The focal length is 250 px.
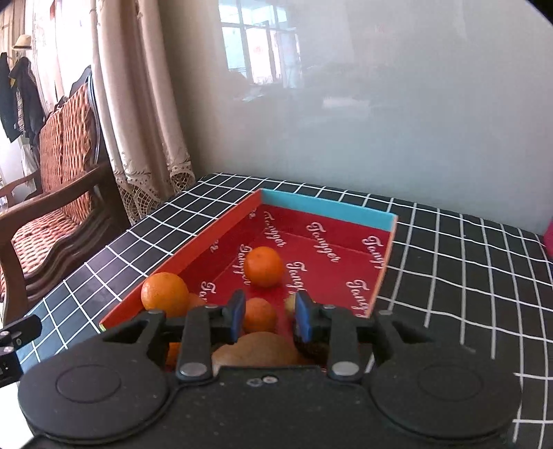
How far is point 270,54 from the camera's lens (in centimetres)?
37.8

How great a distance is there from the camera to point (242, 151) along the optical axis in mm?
526

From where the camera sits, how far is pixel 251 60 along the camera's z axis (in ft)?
1.31

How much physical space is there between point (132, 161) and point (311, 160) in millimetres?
406

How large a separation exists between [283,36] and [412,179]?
32.4 centimetres

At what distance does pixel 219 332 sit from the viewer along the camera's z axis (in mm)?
89

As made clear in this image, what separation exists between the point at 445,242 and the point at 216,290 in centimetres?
28.4

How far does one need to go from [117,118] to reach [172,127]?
0.453 feet

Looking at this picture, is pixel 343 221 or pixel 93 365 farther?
pixel 343 221

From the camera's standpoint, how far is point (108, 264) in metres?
0.32

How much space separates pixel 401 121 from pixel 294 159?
0.690ft

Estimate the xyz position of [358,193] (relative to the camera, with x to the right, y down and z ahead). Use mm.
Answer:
(141, -66, 397)

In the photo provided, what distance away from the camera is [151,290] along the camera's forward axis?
0.18m

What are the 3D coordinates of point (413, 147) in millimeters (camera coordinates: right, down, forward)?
(220, -133, 337)

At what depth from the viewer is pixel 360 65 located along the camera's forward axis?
1.029 ft

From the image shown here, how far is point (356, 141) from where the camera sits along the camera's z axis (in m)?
0.39

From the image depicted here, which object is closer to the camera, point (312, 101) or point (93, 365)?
point (93, 365)

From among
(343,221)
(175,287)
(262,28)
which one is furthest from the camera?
(262,28)

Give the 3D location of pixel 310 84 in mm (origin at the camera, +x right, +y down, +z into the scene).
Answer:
(67, -251, 374)

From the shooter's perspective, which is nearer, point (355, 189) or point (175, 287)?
point (175, 287)

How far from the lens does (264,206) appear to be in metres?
0.32

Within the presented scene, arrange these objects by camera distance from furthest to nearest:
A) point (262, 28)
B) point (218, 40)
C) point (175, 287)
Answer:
point (218, 40)
point (262, 28)
point (175, 287)

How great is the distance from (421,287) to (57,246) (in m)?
0.85
